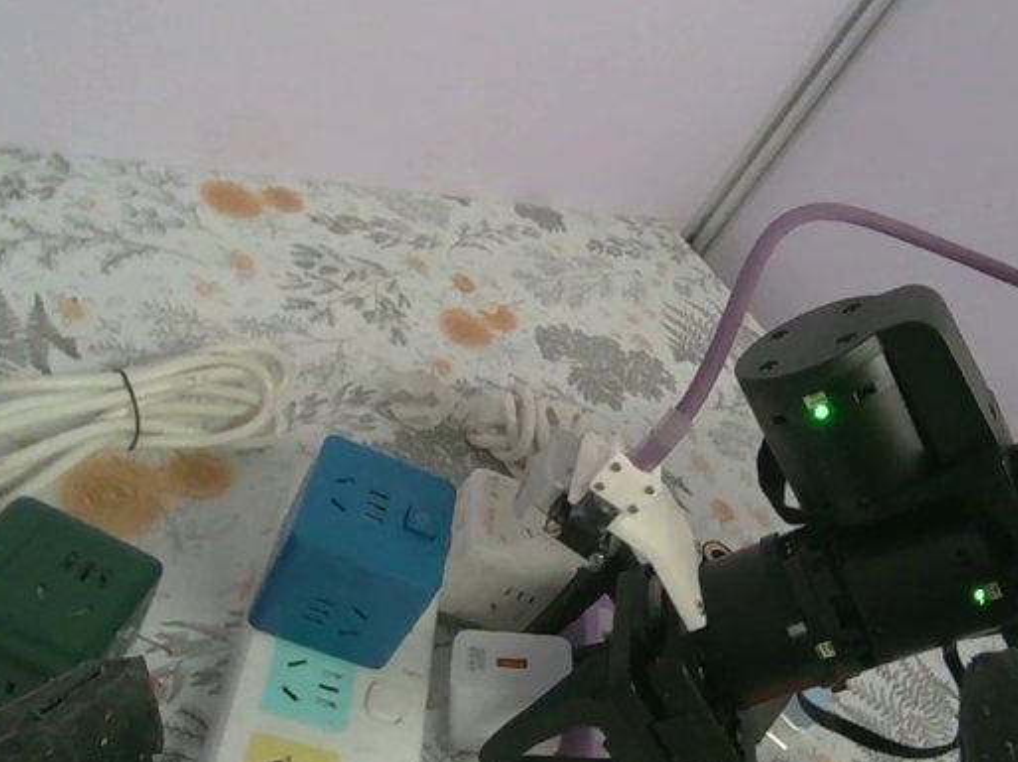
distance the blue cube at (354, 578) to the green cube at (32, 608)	10 cm.
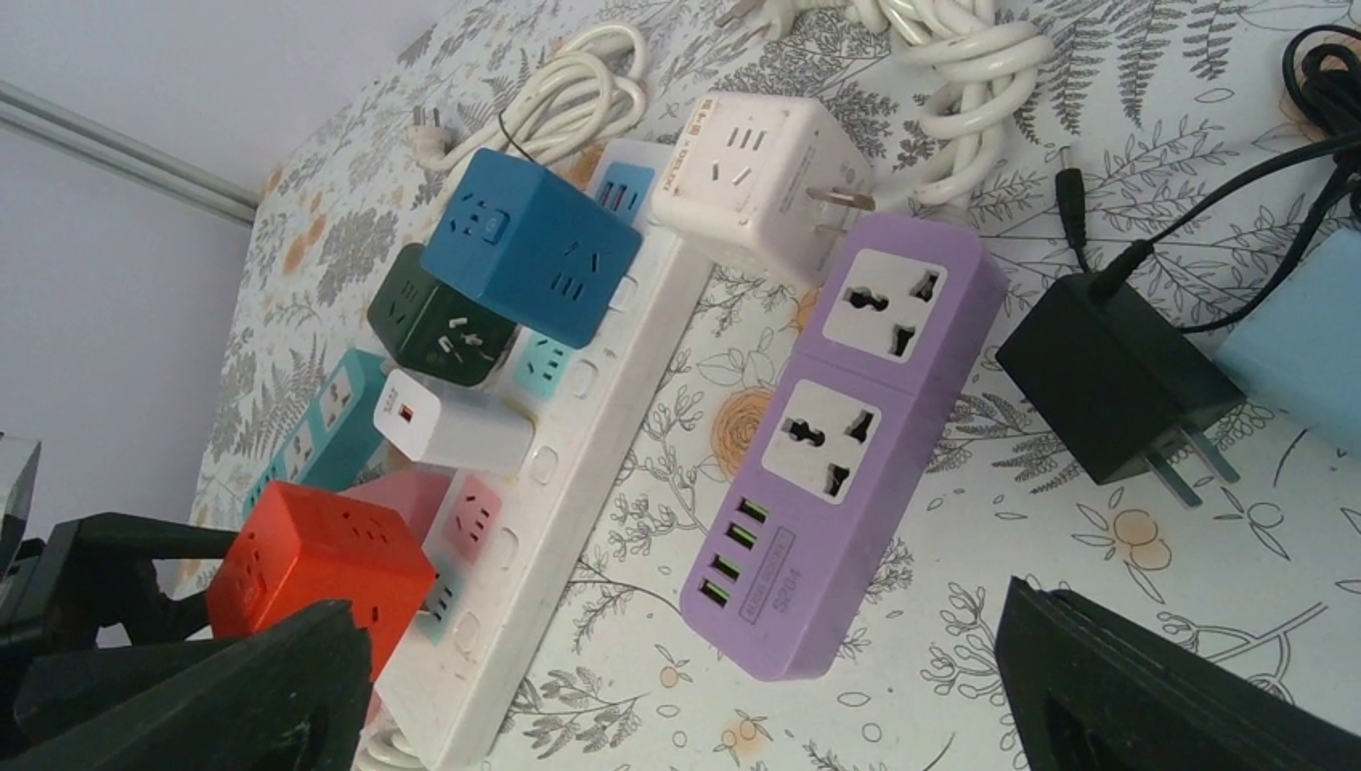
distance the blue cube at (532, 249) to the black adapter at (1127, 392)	21 cm.
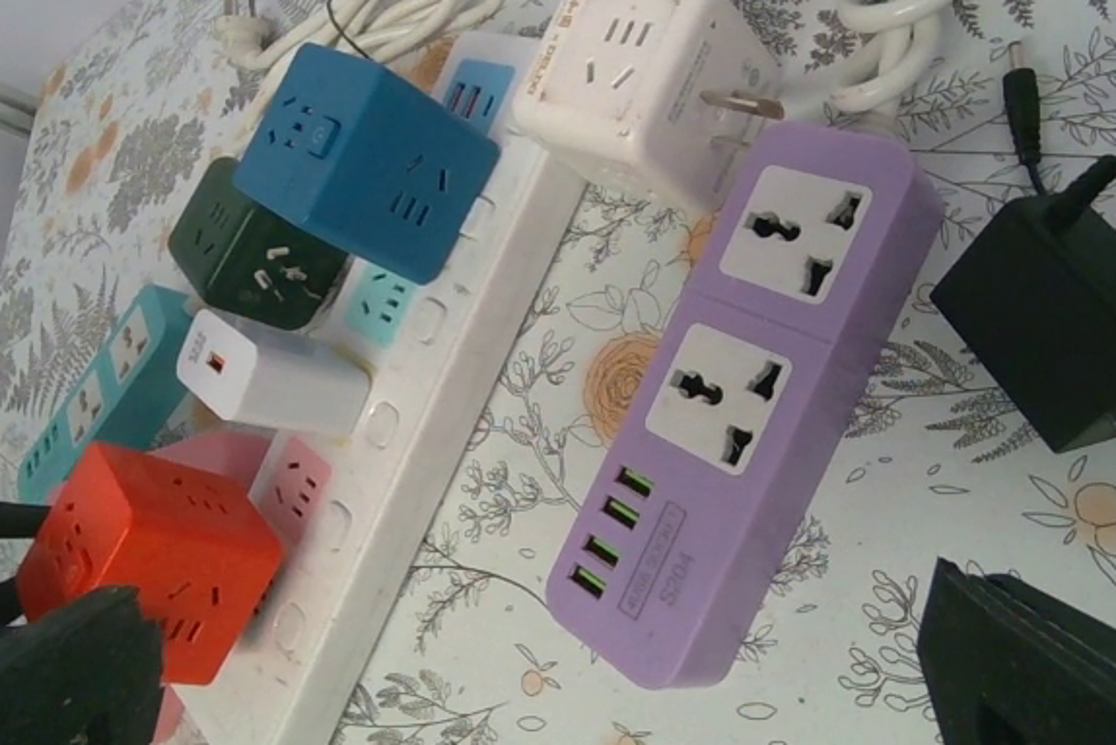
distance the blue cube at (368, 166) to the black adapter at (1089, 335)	20 cm.
